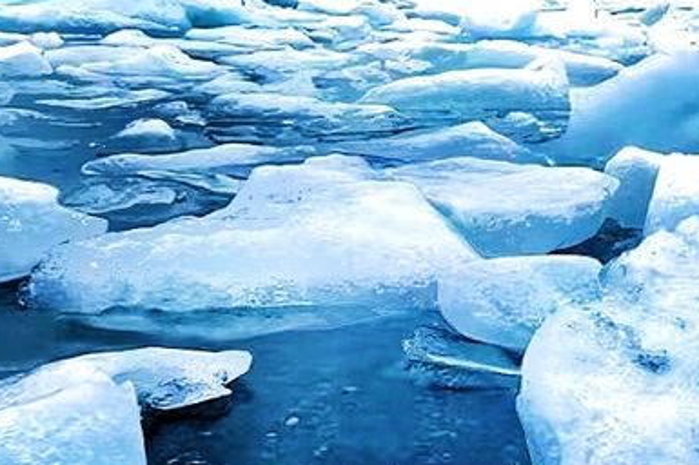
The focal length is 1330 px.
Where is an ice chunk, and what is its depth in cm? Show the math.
Location: (269, 251)
Edges: (33, 280), (454, 229)
Size in the image = sqrt((454 - 33)**2 + (280 - 229)**2) = 424 px
Physical size ~ 146.0 cm
Depth = focal length * physical size / size in the image = 1330 * 146.0 / 424 = 458.0 cm
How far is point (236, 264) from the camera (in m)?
4.503
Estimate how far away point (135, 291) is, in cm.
439.5
